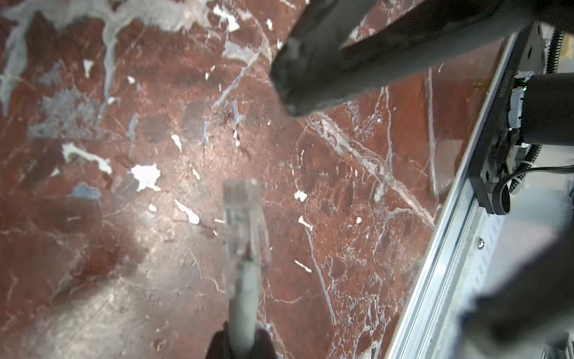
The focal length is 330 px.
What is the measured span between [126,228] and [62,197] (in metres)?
0.023

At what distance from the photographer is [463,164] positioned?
12.43 inches

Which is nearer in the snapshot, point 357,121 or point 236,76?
point 236,76

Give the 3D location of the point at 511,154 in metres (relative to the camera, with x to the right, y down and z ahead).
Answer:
(0.210, -0.024, 0.353)

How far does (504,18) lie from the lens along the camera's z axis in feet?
0.310

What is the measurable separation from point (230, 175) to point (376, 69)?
0.077 m

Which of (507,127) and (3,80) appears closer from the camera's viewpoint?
(3,80)

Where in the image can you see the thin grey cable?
(242, 295)

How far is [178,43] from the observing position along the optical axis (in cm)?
11.5

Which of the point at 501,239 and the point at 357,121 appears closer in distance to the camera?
the point at 357,121

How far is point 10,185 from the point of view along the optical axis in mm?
85

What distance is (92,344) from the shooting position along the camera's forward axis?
108 mm

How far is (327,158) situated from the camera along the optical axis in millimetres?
184

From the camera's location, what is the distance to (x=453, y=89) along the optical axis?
0.933ft

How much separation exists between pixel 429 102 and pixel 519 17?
16.6 cm

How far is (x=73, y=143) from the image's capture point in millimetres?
95

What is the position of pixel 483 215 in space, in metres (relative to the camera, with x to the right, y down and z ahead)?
(0.189, 0.031, 0.364)

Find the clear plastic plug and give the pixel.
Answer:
(244, 217)

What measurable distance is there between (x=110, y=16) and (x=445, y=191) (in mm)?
275
